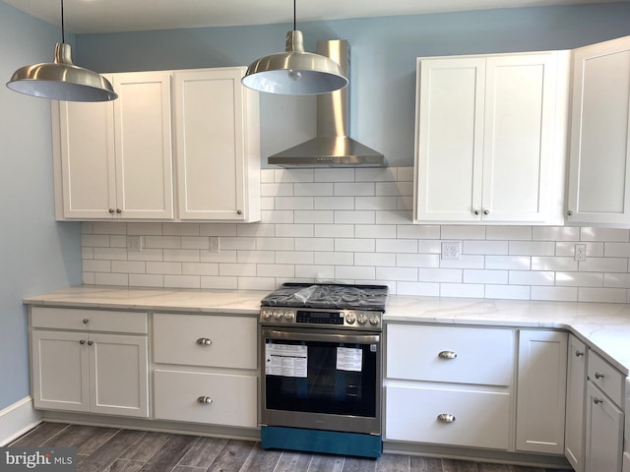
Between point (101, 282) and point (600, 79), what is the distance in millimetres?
3594

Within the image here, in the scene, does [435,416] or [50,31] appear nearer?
[435,416]

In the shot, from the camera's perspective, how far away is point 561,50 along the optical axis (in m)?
2.64

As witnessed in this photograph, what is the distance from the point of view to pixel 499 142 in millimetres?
2643

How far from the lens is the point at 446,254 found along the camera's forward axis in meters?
3.07

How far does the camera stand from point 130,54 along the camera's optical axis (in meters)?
3.35

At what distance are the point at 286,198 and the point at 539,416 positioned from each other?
204cm

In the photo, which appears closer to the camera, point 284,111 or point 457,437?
point 457,437

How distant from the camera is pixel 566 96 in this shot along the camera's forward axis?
8.48 feet

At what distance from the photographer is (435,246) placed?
10.1 ft

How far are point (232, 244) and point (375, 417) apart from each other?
1.54 m

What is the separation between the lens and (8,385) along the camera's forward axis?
2.89 metres

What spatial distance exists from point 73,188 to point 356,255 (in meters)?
2.03

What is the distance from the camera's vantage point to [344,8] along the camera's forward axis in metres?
2.90

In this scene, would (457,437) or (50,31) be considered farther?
(50,31)

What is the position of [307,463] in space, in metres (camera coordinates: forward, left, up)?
(2.64, 0.04, -1.32)

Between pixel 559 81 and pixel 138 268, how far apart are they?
309 centimetres

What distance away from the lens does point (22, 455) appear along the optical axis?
266 cm

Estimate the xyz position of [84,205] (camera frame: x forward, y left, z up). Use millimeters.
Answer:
(3178, 1609, 216)

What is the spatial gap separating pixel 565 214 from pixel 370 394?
5.04ft

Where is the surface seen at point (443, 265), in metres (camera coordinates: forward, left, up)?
(3.08, -0.87, -0.20)
